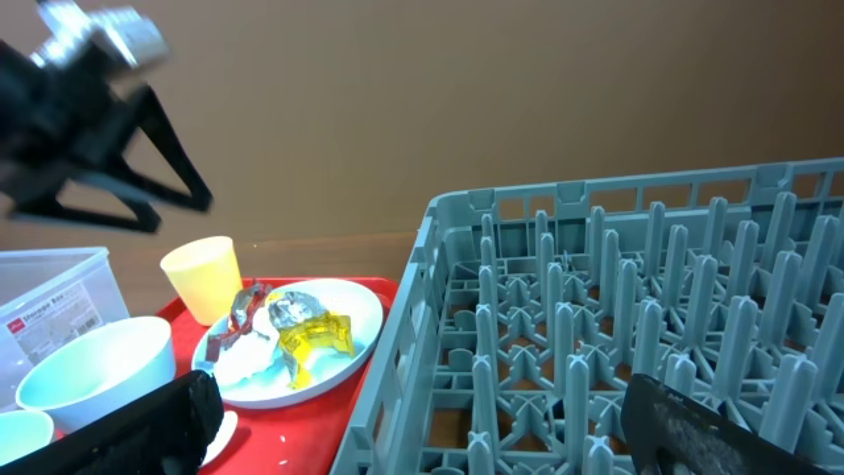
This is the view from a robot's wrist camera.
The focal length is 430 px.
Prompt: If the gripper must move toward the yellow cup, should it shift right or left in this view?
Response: Left.

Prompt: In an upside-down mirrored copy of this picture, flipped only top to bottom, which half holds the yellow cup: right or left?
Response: Left.

